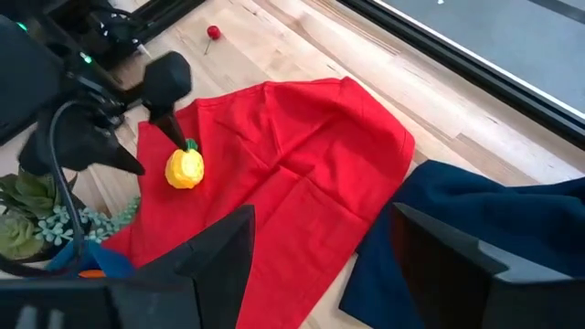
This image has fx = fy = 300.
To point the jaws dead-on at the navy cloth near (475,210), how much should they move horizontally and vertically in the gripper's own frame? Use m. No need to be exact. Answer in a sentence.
To center the navy cloth near (475,210) on the tool axis, the gripper moves 0.17 m right and 0.10 m down.
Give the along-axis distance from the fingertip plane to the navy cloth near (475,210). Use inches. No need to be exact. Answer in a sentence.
The forward distance from the fingertips along the gripper's pointing direction to the navy cloth near (475,210) is 7 in.
